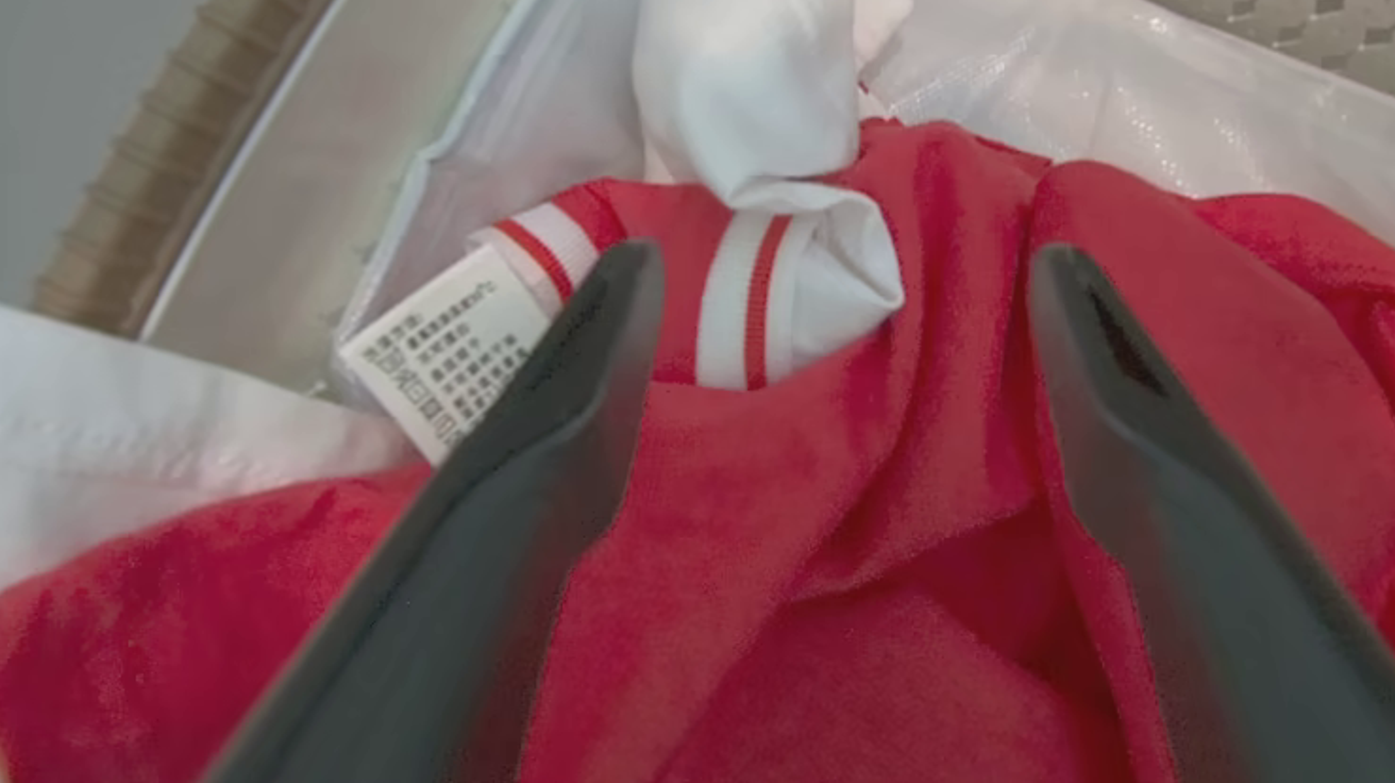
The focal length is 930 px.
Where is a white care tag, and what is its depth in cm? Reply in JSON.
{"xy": [433, 357], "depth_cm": 15.3}
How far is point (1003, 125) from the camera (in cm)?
20.9
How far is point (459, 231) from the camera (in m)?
0.166
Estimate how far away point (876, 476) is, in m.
0.152
